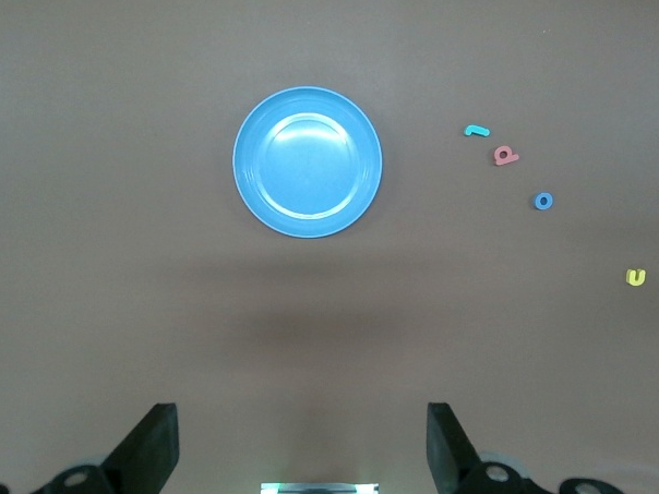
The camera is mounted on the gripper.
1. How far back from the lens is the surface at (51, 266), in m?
Approximately 0.608 meters.
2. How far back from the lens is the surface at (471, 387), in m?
Approximately 0.658 meters.
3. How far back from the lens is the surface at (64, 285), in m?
Approximately 0.614 meters.
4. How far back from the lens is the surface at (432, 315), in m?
Approximately 0.634 meters.
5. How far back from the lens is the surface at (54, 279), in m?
Approximately 0.611 meters.
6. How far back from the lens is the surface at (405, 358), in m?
Approximately 0.646 meters.
